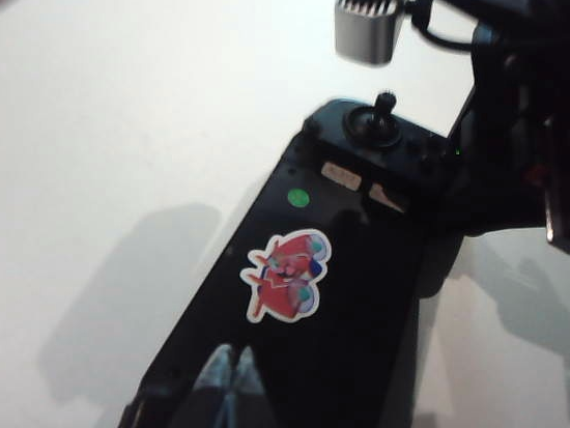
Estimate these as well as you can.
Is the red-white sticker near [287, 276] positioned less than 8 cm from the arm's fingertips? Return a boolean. False
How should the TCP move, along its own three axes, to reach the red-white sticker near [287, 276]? 1.1 cm right, 4.7 cm down, 8.3 cm forward
